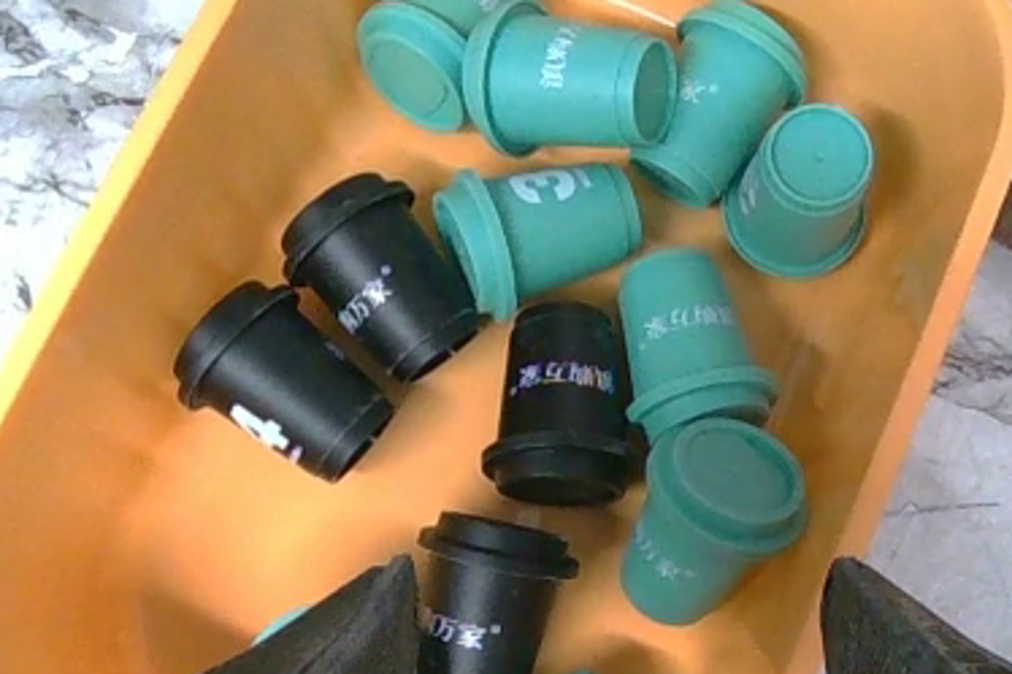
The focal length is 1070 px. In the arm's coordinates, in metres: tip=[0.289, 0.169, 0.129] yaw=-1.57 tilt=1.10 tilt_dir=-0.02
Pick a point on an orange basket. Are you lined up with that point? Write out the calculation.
Orange basket: at (117, 540)
Spot straight below the gripper: (598, 640)
Gap right in the picture ≈ -0.112 m
Gap up in the picture ≈ 0.022 m
Picture right, in the arm's axes = (cos(yaw), sin(yaw)) = (cos(-1.57), sin(-1.57)) = (0.001, -1.000)
Picture up, in the arm's axes = (-sin(yaw), cos(yaw)) = (1.000, 0.001)
Move = gap right · picture right + gap up · picture up = -0.112 · (0.001, -1.000) + 0.022 · (1.000, 0.001) = (0.022, 0.112) m
Goal = tip + move = (0.289, 0.169) + (0.022, 0.112) = (0.311, 0.281) m
Distance to move = √(0.022² + 0.112²) = 0.114 m
Lined up (within 0.02 m)? 0.114 ≥ 0.02, so no
